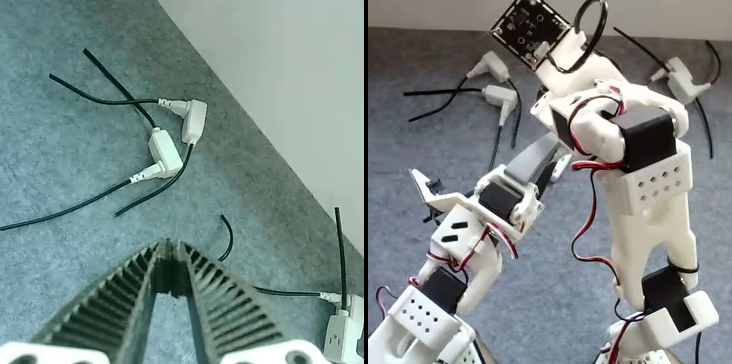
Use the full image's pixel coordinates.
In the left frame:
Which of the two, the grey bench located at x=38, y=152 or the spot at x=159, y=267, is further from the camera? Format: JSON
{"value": "grey bench located at x=38, y=152"}
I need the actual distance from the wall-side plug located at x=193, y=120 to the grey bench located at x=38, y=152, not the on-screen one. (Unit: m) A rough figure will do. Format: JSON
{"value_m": 0.18}
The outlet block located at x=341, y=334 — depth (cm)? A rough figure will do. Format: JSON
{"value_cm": 37}
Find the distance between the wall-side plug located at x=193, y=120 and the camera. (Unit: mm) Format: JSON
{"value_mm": 414}
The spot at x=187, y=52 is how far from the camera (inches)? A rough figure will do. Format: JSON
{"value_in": 19}
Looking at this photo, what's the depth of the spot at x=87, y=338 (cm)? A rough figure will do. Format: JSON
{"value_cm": 8}
